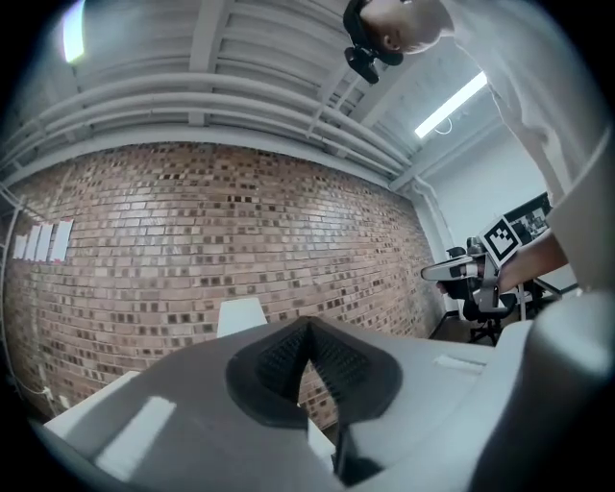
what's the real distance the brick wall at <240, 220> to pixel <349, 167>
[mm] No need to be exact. approximately 1616 mm
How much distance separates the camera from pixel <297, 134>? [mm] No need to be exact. approximately 1493 mm
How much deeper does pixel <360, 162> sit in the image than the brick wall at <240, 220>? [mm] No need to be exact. approximately 1139 mm
